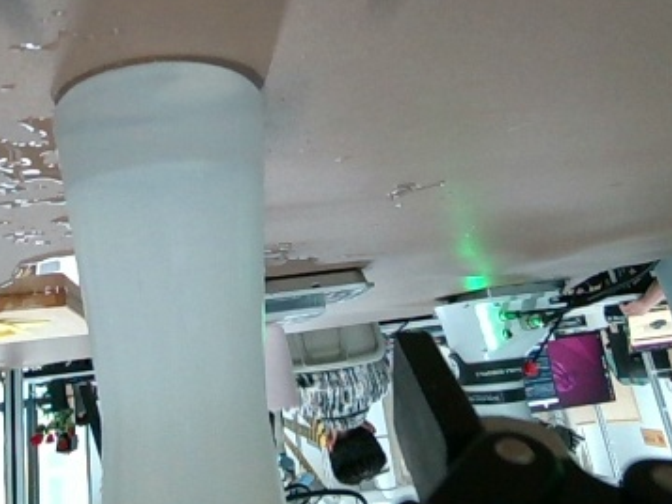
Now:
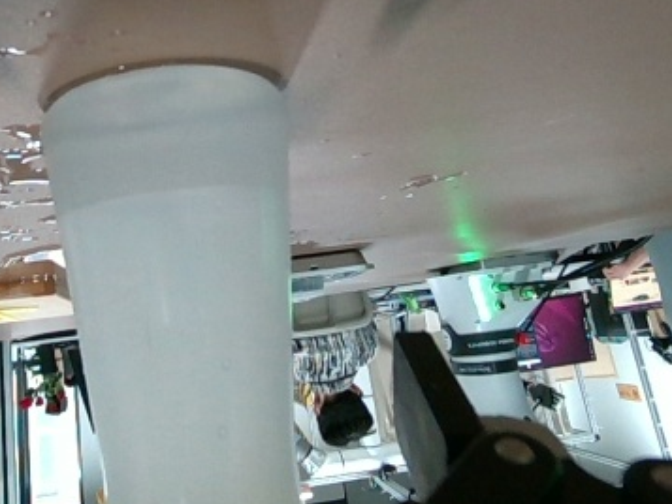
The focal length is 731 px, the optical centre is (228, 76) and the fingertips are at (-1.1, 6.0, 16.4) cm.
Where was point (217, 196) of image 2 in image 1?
[203, 190]
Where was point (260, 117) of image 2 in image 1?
[242, 114]
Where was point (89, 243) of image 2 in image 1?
[92, 237]
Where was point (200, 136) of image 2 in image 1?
[187, 123]
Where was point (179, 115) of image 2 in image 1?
[170, 109]
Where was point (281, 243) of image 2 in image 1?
[260, 239]
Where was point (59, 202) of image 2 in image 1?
[69, 199]
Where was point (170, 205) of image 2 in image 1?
[162, 198]
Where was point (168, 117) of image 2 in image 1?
[161, 111]
